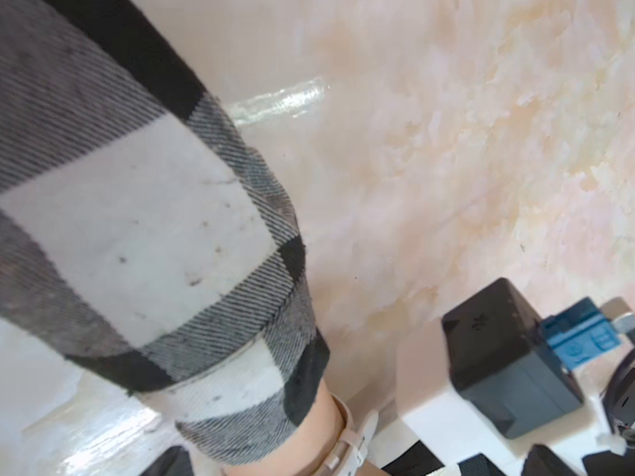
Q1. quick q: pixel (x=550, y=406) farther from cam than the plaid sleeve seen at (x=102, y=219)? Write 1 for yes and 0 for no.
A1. 1

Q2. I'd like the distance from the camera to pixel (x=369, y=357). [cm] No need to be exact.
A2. approx. 20 cm

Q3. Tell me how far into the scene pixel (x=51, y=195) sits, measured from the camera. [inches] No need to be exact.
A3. approx. 3 in

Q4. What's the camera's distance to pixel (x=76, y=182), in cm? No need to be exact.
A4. approx. 8 cm

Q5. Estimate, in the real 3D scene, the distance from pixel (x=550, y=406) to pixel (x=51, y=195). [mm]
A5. approx. 134 mm

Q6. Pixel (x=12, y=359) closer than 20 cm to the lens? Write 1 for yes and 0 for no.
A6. 1

